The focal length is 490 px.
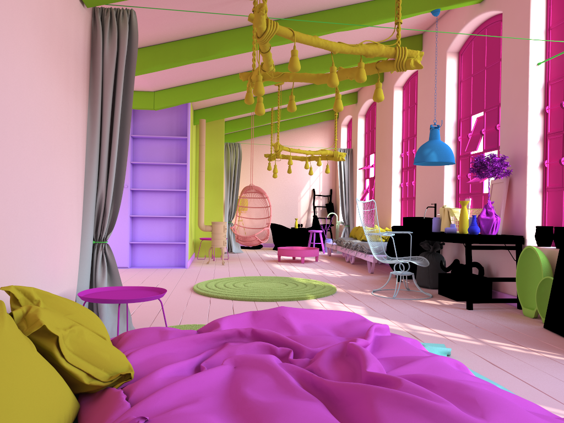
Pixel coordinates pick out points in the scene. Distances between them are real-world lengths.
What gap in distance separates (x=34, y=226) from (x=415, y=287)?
5.30m

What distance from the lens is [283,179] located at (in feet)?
47.2

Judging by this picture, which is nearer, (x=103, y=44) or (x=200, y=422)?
(x=200, y=422)

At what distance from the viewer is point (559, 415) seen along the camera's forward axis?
2.54 metres

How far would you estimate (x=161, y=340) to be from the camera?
8.03 ft

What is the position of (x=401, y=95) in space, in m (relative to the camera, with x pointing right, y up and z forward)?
(2.40, 2.44, 9.78)

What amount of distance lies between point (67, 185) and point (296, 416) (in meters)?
2.79

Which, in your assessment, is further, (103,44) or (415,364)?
(103,44)

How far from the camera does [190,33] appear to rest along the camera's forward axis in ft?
18.9

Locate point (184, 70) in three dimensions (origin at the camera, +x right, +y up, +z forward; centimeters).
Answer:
(-143, 214, 714)

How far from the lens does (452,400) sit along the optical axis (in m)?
1.72

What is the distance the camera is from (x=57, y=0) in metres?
3.32

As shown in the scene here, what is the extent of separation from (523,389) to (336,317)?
3.94 ft

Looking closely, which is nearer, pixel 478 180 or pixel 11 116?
pixel 11 116

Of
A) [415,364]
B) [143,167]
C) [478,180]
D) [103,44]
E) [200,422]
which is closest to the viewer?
[200,422]

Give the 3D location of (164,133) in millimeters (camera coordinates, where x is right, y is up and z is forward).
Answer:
(-2122, 1525, 8856)

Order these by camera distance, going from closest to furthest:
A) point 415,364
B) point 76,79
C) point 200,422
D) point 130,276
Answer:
point 200,422 → point 415,364 → point 76,79 → point 130,276

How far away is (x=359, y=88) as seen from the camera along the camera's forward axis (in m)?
12.0

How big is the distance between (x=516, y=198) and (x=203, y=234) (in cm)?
693

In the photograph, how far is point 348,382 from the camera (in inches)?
66.9

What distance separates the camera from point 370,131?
12.0m

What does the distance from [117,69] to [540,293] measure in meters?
4.44

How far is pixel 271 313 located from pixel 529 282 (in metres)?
3.66
